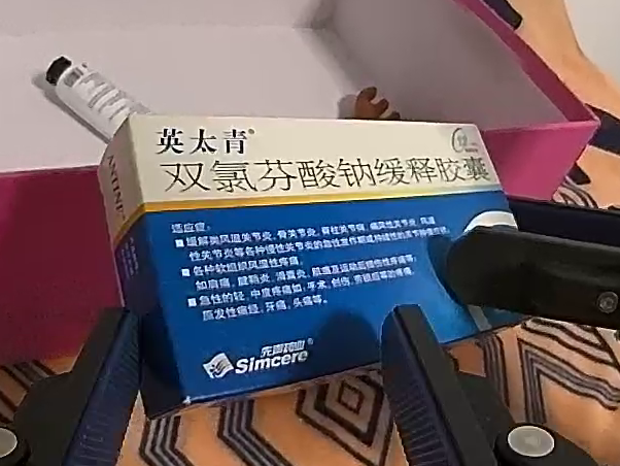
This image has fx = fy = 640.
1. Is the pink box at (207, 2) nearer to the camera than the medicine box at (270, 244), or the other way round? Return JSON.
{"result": "medicine box"}
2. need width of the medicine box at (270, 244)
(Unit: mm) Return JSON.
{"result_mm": 57}
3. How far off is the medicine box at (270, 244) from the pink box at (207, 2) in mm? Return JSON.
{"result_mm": 329}
